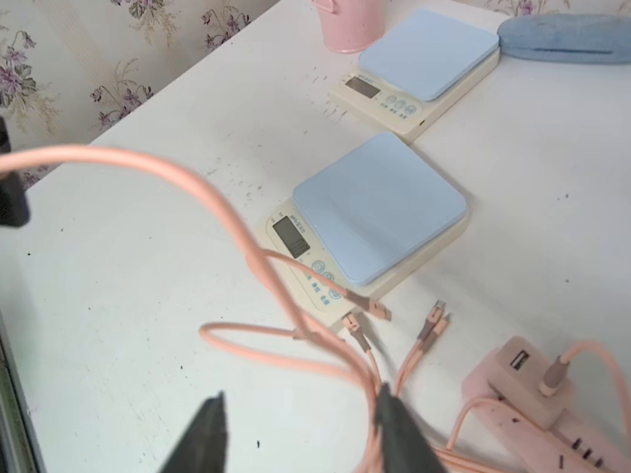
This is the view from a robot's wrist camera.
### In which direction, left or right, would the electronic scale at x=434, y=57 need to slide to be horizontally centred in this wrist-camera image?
left

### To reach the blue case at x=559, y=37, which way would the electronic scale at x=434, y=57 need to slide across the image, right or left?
right

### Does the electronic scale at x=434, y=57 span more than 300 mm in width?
No.

